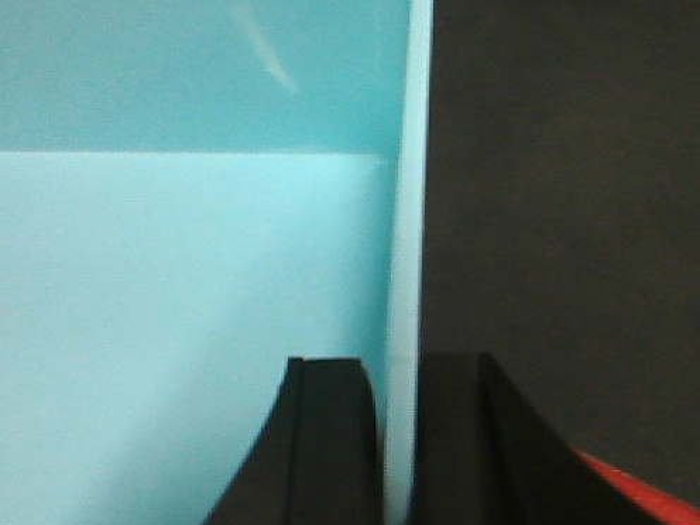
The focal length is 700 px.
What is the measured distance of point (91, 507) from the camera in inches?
8.67

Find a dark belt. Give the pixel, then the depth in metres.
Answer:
(610, 181), 0.554 metres

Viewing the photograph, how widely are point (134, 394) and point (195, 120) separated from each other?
0.303 ft

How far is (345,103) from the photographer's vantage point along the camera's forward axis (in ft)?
0.772

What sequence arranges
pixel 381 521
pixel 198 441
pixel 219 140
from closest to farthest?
pixel 381 521 < pixel 198 441 < pixel 219 140

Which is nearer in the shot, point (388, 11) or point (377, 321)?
point (388, 11)

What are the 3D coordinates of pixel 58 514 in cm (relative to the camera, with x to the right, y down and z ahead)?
(-8.6, 7.4, 21.9)

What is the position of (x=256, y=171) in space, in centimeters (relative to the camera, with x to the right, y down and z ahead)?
(-3.3, -3.2, 24.7)

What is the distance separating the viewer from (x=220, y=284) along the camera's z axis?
0.230 metres

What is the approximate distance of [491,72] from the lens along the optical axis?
2.224ft

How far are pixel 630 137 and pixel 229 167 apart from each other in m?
0.445

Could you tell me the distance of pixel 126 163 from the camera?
0.248m

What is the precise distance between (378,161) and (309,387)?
0.503 feet

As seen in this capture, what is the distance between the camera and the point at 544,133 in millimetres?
604

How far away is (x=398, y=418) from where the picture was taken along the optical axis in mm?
99

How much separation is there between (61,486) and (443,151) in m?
0.491

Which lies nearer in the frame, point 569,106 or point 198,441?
point 198,441

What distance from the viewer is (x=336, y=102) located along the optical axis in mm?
235
